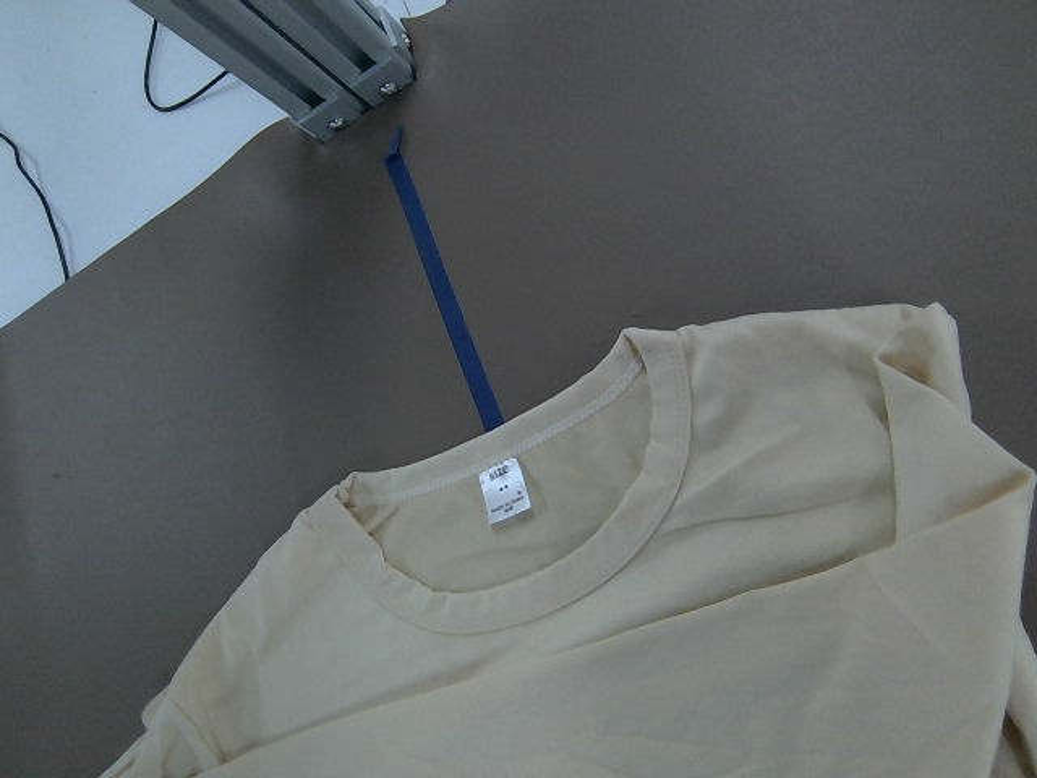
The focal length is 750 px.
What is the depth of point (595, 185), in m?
0.341
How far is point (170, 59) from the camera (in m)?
0.624
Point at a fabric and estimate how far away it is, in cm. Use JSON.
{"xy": [757, 576], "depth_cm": 28.6}
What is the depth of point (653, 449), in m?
0.309
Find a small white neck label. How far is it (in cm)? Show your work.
Location: (506, 493)
Edge pixels: (496, 464), (510, 515)
Apparent size = √((510 - 496)² + (515 - 464)²) = 53 px
Actual size ≈ 2.4 cm
Distance = focal length × actual size / apparent size = 750 × 2.4 / 53 = 34.0 cm
